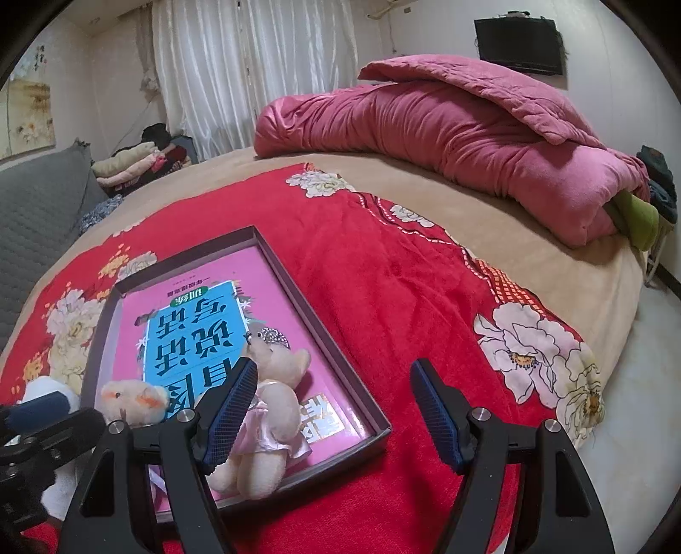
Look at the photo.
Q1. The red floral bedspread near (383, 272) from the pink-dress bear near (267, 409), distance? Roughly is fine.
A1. Around 18 centimeters.

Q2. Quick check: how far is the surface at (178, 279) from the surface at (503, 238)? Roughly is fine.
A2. It's about 43 centimeters.

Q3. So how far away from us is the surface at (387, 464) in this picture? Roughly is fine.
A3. Around 12 centimeters.

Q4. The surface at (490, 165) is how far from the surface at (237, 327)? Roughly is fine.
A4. 44 centimeters or so.

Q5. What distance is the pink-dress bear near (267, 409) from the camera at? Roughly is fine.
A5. Roughly 12 centimeters from the viewpoint.

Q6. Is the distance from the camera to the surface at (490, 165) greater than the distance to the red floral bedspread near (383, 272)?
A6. yes

